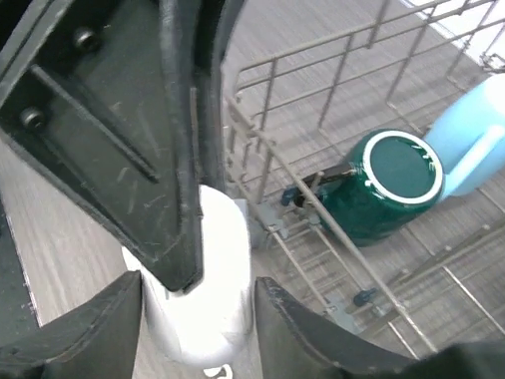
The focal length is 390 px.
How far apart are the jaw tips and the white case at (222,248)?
Approximately 2.5 centimetres

